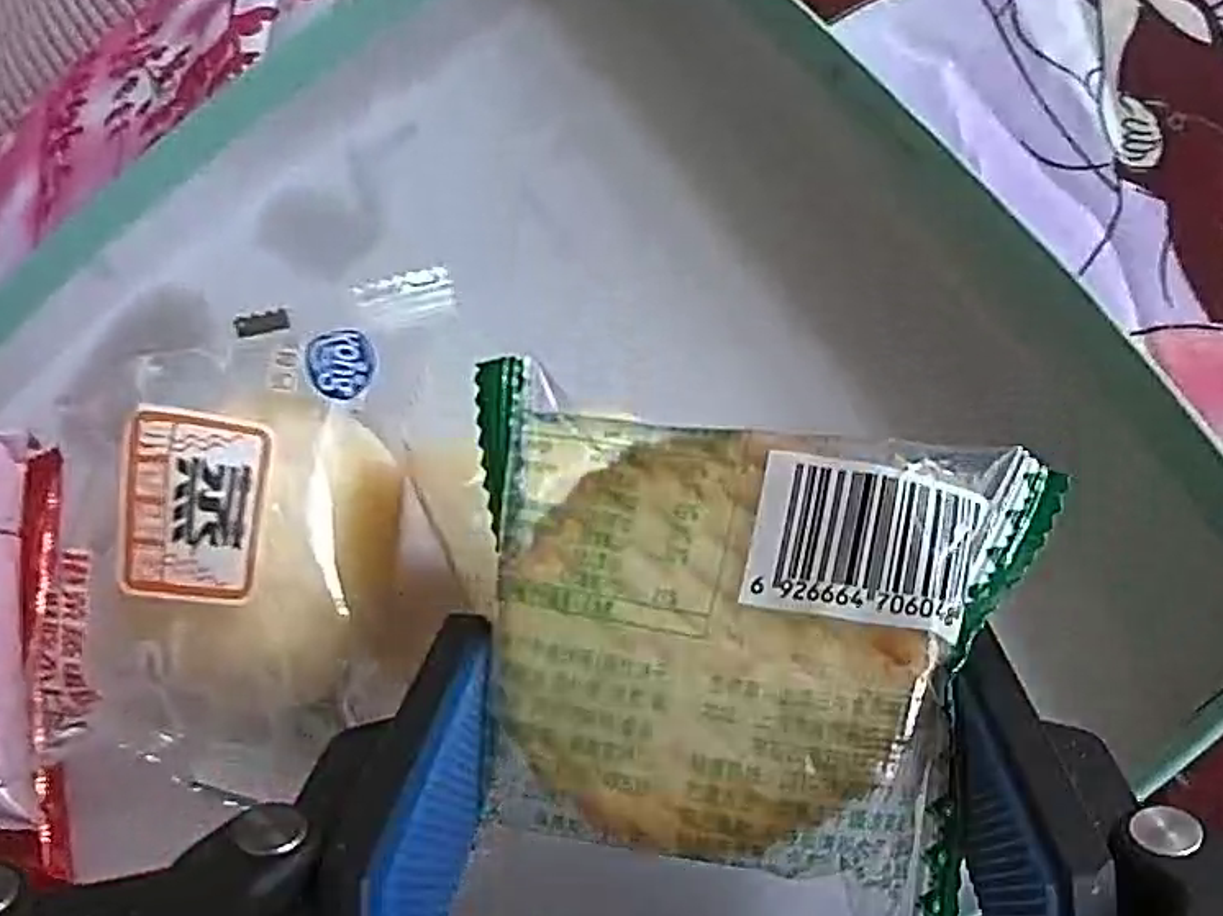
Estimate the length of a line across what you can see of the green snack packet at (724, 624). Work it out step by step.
Physical size ≈ 4.9 cm
Edge pixels: (669, 854), (770, 432)
Size in pixels = √((770 − 669)² + (854 − 432)²) = 434 px
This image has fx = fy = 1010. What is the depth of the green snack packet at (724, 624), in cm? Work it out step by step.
Depth = focal length × physical size / size in pixels = 1010 × 4.9 / 434 = 11.4 cm
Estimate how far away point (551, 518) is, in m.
0.12
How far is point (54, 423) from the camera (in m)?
0.24
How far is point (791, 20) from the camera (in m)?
0.19
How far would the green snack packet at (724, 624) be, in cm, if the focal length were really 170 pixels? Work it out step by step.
Depth = focal length × physical size / size in pixels = 170 × 4.9 / 434 = 1.9 cm
